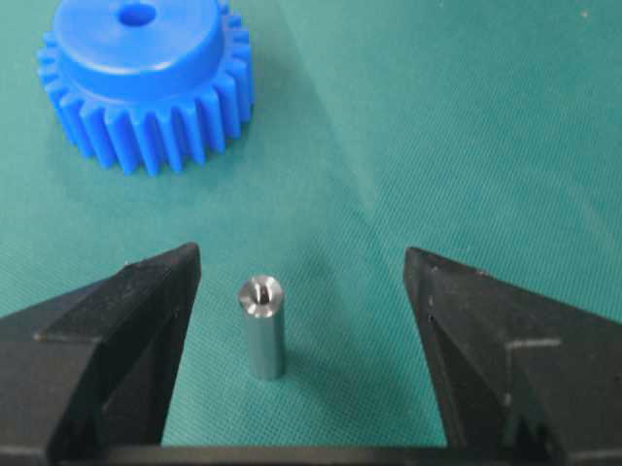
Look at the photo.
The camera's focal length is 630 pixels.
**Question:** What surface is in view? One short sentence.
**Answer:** It is a plain, dull green surface.

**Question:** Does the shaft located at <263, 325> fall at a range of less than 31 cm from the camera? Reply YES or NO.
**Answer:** YES.

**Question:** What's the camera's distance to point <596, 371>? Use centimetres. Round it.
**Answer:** Maybe 9 cm.

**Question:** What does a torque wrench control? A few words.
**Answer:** How tightly a fastener is turned

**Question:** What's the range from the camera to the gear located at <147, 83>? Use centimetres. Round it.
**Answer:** Estimated at 22 cm.

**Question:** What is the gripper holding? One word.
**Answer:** Nothing

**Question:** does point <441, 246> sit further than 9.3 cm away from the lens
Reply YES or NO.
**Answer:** YES.

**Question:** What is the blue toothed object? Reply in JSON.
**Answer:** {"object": "gear"}

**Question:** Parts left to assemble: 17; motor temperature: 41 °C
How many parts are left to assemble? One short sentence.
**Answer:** There are 17 parts left to assemble.

